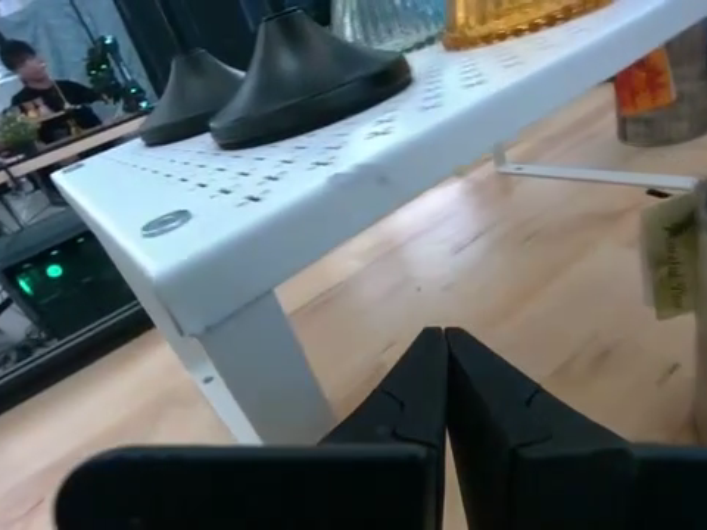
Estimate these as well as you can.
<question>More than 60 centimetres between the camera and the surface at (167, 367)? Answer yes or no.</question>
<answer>no</answer>
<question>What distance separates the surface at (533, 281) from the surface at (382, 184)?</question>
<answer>~20.1 centimetres</answer>
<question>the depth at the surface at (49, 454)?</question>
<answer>~30.4 centimetres</answer>
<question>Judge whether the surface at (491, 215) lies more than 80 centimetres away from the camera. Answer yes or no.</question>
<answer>no</answer>
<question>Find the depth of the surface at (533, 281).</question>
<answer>~28.3 centimetres</answer>
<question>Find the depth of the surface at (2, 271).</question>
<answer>~237.2 centimetres</answer>
